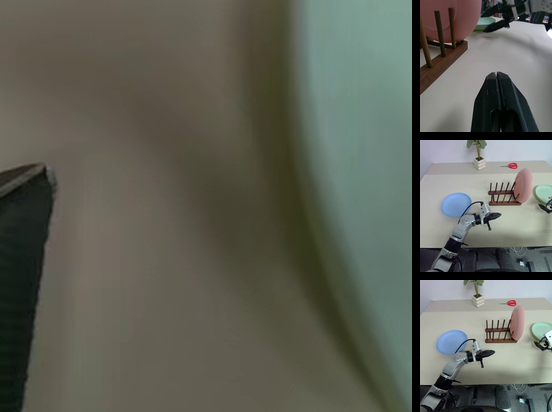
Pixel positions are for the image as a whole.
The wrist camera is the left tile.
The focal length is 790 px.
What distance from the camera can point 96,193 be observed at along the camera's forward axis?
0.12 m

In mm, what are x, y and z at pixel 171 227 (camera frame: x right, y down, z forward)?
(-5, 3, 127)

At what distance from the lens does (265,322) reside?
12.6 centimetres

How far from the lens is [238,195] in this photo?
5.23 inches

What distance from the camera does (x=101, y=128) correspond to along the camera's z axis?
0.13 meters

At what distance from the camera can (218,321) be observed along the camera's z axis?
0.12 m

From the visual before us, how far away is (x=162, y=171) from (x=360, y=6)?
0.06 m

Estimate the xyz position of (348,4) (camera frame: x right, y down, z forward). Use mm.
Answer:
(28, -40, 152)

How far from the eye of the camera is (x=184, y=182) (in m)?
0.13

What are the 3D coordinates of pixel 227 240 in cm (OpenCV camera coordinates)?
(0.4, 0.6, 13.0)

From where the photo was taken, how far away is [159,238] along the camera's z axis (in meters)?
0.13

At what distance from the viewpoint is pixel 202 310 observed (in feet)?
0.41

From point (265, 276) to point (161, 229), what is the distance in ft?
0.06

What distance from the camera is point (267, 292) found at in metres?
0.13
